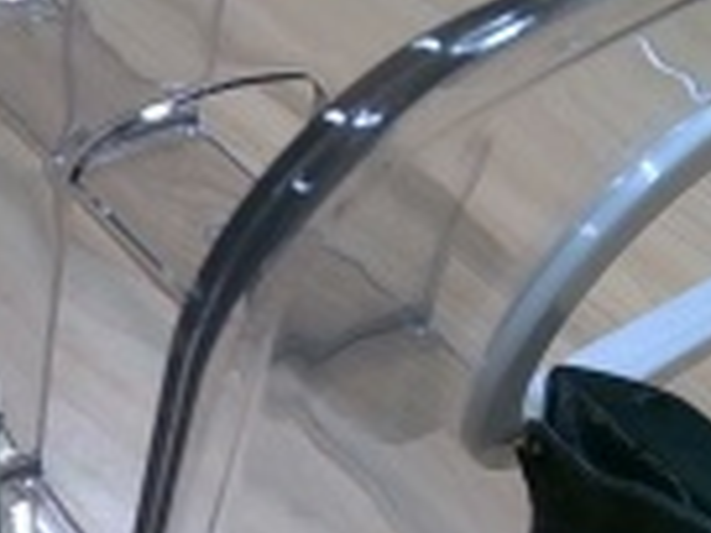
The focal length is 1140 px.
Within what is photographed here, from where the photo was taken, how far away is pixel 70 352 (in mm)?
231

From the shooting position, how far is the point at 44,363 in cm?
22.5

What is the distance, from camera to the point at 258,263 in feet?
0.219

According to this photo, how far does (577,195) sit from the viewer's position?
0.315ft

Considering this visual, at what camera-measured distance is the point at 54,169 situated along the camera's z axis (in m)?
0.274

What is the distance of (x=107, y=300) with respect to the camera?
0.804ft

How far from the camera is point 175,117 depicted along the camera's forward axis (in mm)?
302

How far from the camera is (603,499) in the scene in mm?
91

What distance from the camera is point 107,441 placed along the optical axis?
0.709ft
